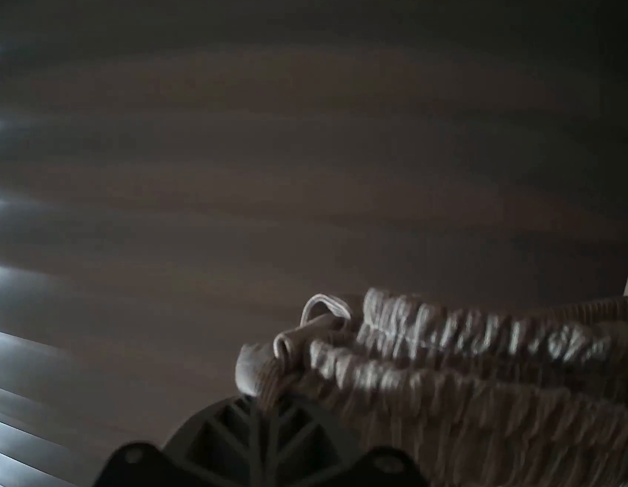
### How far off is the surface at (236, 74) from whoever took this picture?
72.3 cm

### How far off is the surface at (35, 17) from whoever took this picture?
75.5 cm

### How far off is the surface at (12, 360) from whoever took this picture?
98.0 cm

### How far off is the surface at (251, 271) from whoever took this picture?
80.0 cm

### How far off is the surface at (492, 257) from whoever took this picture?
74.5 cm

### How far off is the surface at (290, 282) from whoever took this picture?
79.5 cm

